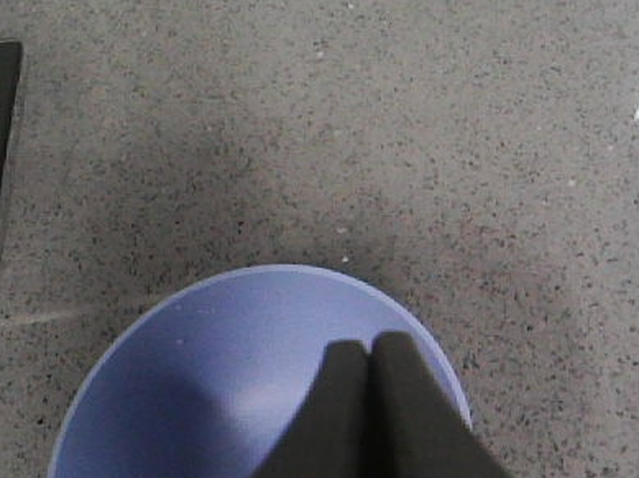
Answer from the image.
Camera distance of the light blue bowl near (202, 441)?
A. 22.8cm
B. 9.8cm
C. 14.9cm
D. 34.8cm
D

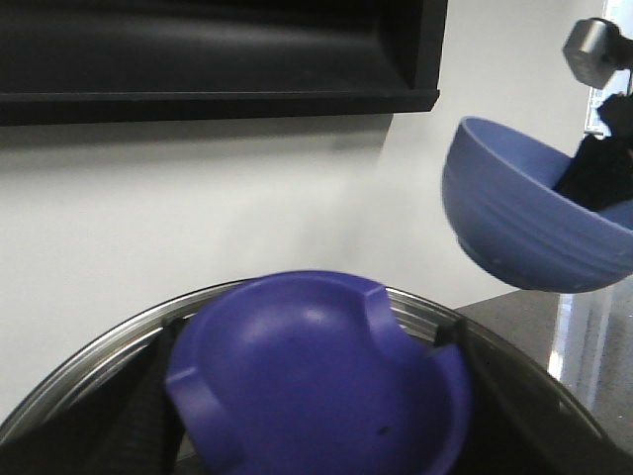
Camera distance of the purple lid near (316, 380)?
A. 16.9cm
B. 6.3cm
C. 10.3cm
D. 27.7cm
C

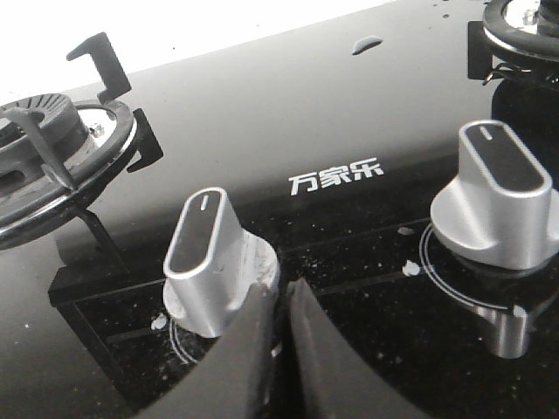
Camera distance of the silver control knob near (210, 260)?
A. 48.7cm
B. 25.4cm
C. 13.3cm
C

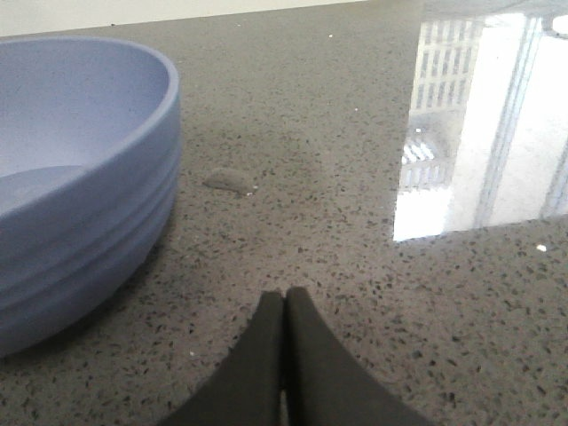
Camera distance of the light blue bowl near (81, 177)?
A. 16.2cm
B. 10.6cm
B

